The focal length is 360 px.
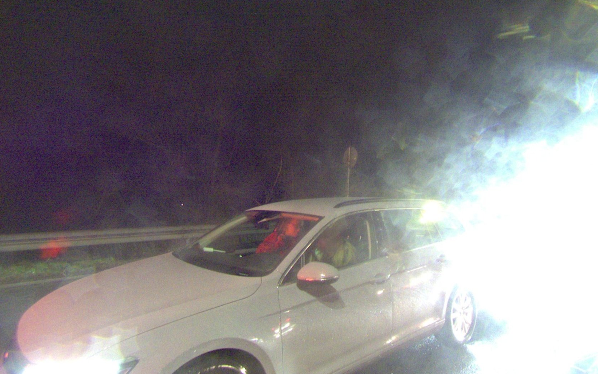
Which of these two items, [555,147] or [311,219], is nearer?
[311,219]

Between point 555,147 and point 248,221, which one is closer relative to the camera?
point 248,221

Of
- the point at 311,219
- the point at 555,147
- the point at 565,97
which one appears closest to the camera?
the point at 311,219

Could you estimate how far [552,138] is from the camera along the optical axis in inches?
1420

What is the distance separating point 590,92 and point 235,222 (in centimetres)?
5160

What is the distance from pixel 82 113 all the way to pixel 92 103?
23.3 inches

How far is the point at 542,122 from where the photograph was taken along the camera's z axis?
36.8 metres

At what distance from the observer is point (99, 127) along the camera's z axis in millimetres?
14778

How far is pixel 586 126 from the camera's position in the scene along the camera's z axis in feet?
117

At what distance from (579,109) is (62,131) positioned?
51.4 m

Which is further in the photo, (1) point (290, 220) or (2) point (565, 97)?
(2) point (565, 97)

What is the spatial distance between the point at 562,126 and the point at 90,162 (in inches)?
1593

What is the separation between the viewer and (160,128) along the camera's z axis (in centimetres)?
1429

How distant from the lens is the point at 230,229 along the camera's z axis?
3554 mm

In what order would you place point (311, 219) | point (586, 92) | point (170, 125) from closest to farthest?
point (311, 219) → point (170, 125) → point (586, 92)

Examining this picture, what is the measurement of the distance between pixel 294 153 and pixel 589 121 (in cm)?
3442

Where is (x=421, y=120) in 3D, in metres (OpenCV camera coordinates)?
(8.83, -4.57, 25.78)

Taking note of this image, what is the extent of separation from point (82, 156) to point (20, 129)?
12392 millimetres

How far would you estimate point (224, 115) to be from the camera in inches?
658

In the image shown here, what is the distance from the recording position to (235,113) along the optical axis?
16.8m

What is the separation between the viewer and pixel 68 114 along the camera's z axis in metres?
13.7

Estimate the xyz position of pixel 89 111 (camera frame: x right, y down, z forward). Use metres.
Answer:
(-8.30, -2.86, 14.03)

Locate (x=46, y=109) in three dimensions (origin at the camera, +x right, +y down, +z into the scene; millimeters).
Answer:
(-9228, -2728, 12923)
